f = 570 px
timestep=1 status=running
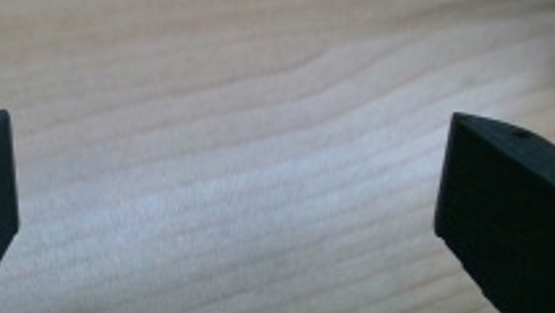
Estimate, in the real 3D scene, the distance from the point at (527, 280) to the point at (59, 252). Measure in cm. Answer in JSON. {"estimate_cm": 9.1}
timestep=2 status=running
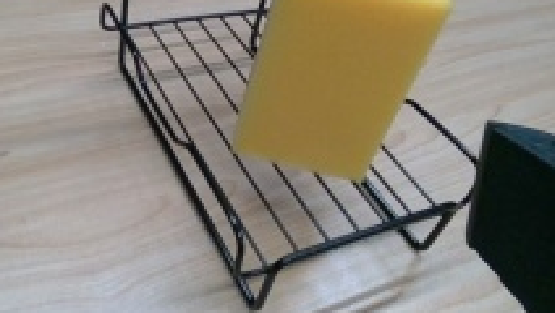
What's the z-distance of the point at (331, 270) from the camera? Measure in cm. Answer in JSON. {"estimate_cm": 30.9}
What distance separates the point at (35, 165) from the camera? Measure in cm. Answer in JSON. {"estimate_cm": 30.0}
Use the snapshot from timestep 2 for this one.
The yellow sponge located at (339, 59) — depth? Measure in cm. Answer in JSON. {"estimate_cm": 25.3}
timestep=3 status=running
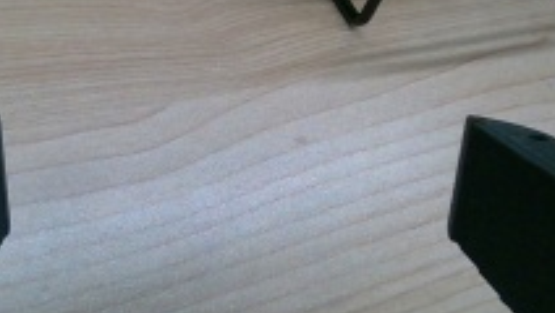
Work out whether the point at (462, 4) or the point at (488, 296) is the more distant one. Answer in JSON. {"estimate": "point at (462, 4)"}
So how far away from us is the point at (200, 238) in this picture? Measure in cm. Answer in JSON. {"estimate_cm": 14.8}
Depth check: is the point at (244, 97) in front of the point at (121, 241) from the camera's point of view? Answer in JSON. {"estimate": false}
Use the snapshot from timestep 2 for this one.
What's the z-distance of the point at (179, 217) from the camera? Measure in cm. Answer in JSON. {"estimate_cm": 30.5}
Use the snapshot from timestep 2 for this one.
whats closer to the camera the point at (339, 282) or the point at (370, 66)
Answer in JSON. {"estimate": "point at (370, 66)"}
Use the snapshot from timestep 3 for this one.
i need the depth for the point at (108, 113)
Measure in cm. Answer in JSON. {"estimate_cm": 15.8}
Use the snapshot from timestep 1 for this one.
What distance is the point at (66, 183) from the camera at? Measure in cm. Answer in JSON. {"estimate_cm": 13.1}
